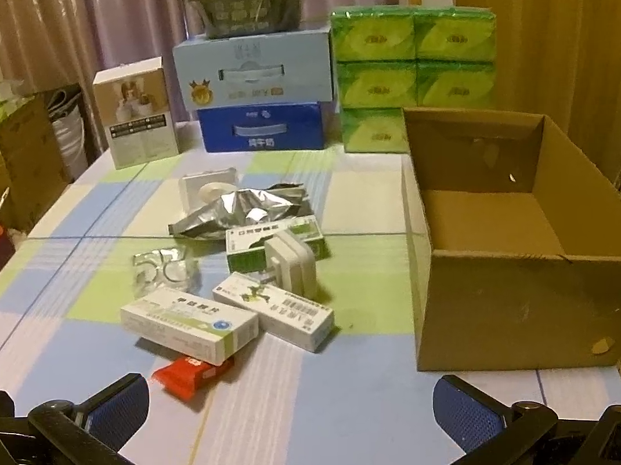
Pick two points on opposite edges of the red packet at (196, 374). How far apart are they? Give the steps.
True size ≈ 3.4 cm
Endpoints: (181, 357), (205, 385)
Size in the image = √((205 − 181)² + (385 − 357)²) = 37 px
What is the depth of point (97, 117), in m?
1.718
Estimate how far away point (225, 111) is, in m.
0.743
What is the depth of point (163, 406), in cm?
37.3
